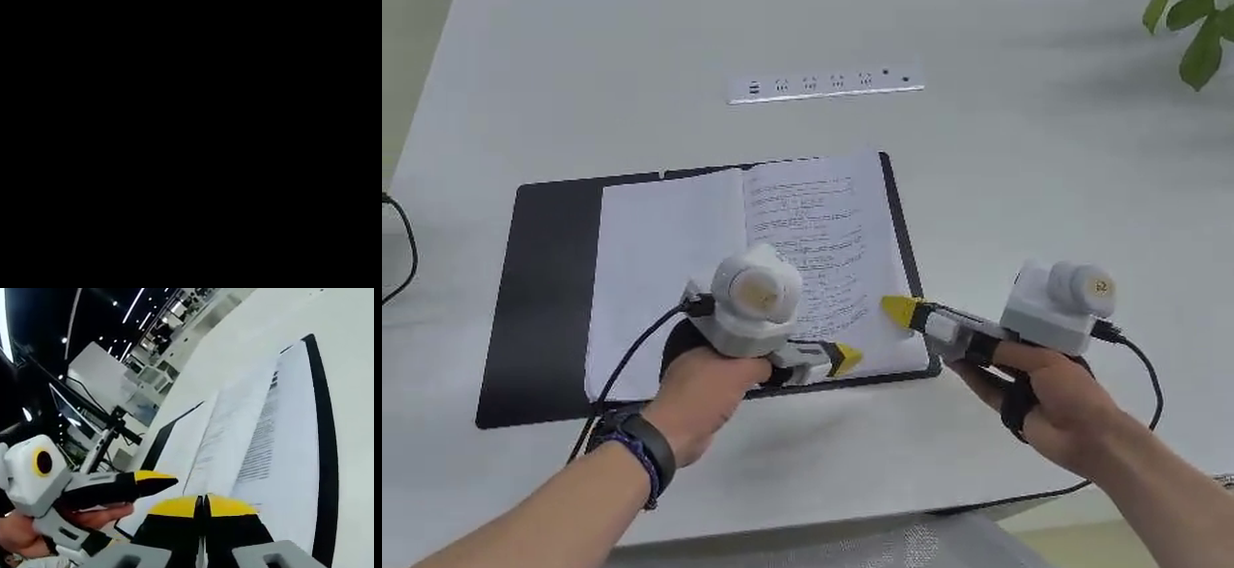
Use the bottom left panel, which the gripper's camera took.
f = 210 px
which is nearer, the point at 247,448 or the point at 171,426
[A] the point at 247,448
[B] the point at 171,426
A
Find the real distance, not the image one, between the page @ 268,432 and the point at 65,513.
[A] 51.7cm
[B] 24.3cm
B
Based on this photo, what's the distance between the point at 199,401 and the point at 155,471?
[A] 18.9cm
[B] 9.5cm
A
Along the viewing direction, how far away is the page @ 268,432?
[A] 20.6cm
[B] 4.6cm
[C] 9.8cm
A
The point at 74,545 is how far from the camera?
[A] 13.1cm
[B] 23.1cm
A
